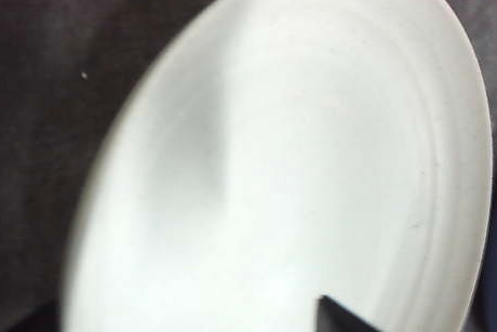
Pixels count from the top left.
**To point the jaws dead-on at the white plate at 296,156, how much should they move horizontally and vertically in the end effector's frame?**
right 37 millimetres, up 22 millimetres

**How far is it, along the gripper's heading, from the fingertips to the white plate at 296,156?**
64 millimetres

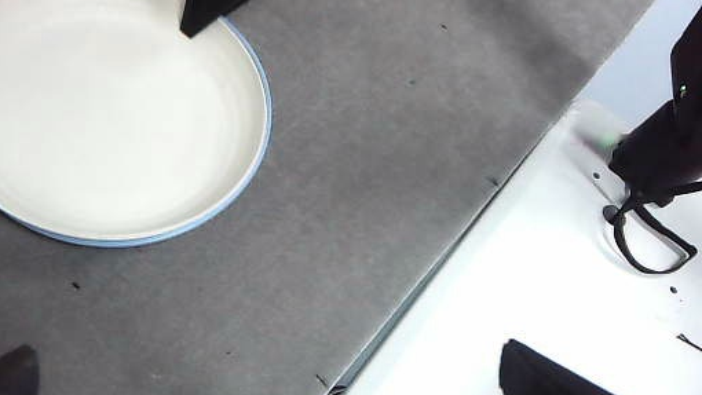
**How far is it, along the gripper's heading, from the fingertips to the white plate at 110,130?**
311 millimetres

